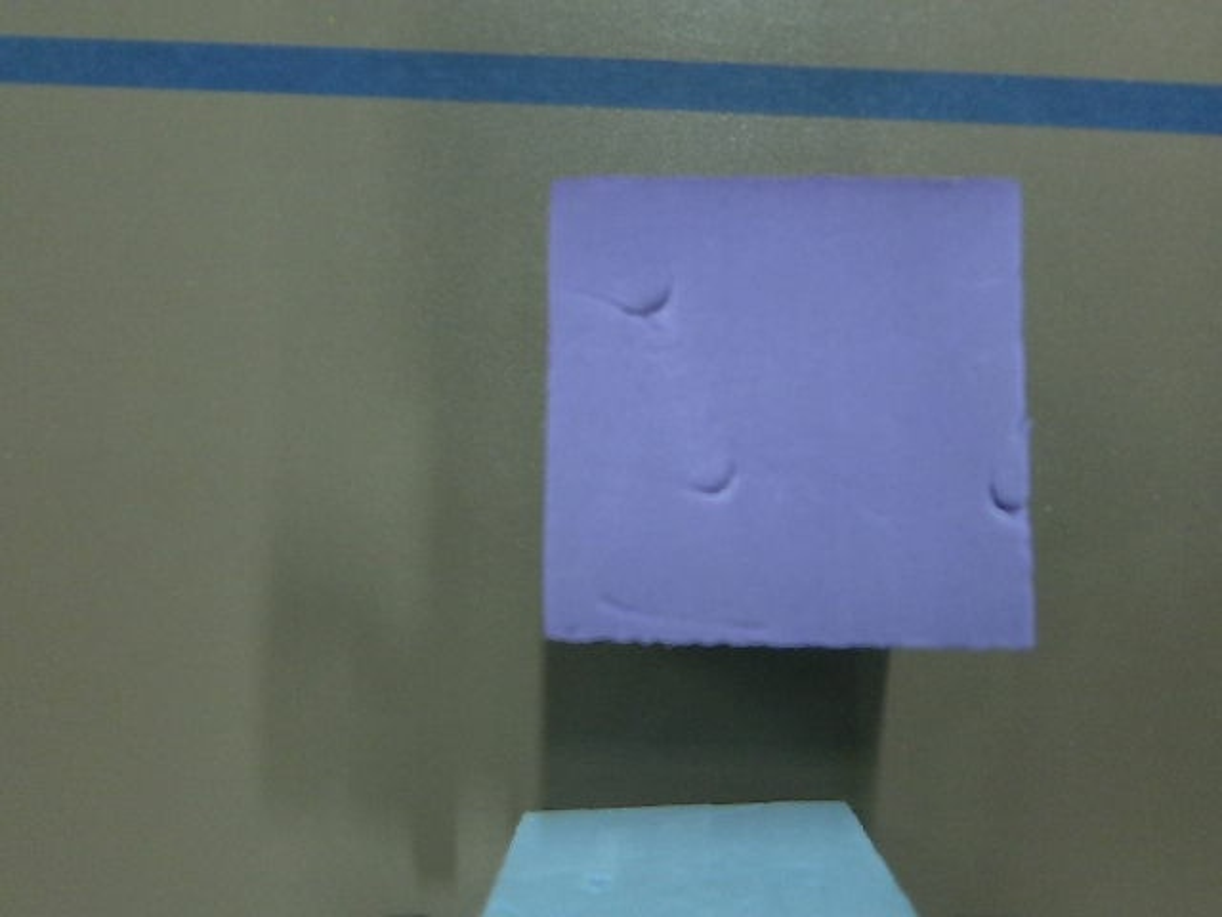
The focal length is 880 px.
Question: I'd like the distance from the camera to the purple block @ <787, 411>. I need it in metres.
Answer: 0.112 m

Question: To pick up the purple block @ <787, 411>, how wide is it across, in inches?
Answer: 2.4 in

